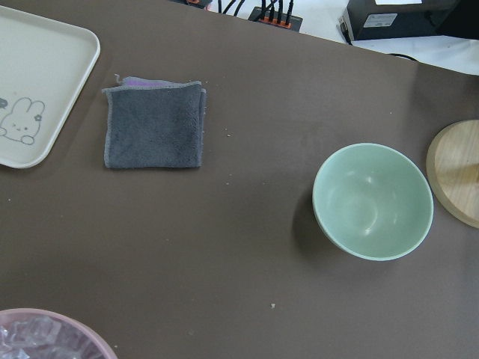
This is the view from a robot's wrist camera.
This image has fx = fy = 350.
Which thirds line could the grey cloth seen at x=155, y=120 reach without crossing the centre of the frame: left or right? Left
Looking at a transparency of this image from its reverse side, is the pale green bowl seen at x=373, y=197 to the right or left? Left
